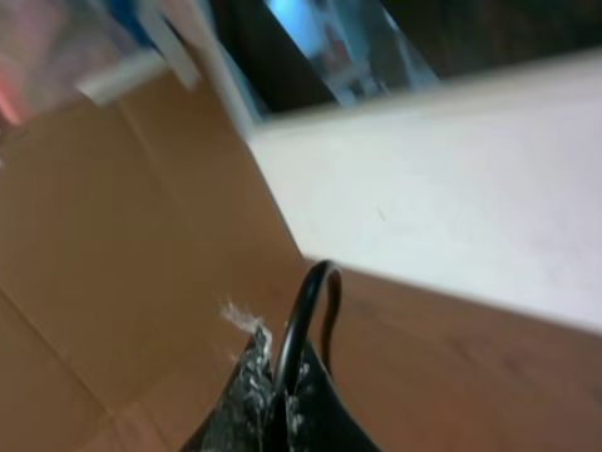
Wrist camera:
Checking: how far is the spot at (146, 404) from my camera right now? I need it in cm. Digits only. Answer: 85
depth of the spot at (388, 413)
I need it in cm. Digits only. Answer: 62
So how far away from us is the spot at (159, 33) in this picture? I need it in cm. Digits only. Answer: 84
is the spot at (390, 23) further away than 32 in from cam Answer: nope
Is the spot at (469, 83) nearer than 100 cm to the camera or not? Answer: yep
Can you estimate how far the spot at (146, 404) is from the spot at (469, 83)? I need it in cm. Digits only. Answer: 85
